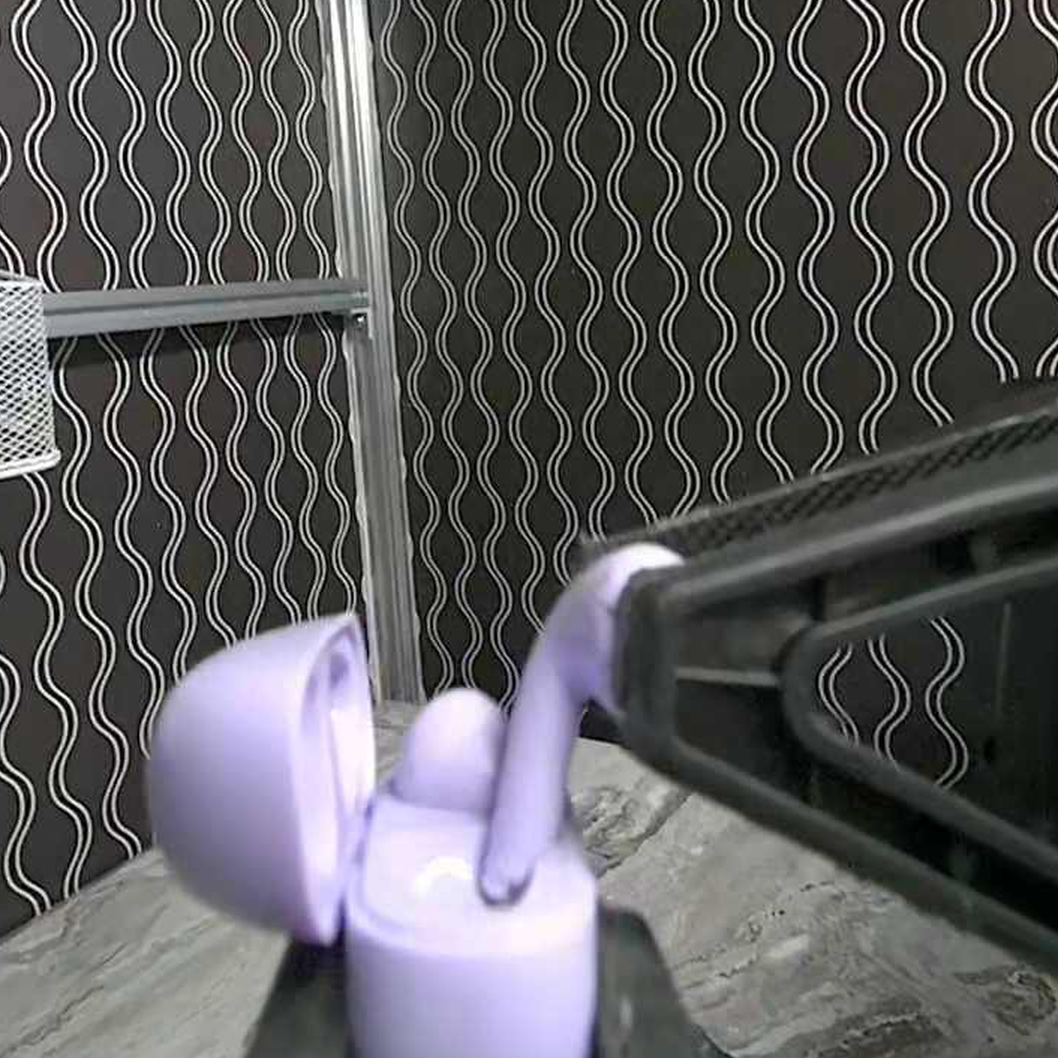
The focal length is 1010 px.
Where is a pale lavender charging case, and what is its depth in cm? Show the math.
Position in the image: (436, 875)
Edge pixels: (160, 842), (597, 911)
Span in pixels = √((597 − 160)² + (911 − 842)²) = 442 px
Actual span ≈ 3.6 cm
Distance = focal length × actual span / span in pixels = 1010 × 3.6 / 442 = 8.2 cm
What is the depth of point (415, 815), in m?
0.086
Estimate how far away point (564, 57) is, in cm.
90.1
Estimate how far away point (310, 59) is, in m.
1.002
